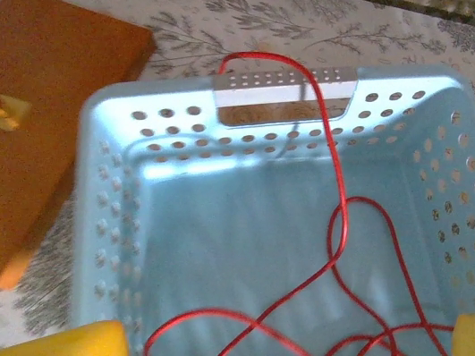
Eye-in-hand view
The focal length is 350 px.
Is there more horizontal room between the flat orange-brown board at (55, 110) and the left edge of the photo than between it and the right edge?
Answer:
no
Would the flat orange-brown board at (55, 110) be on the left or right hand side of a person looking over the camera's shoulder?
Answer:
left
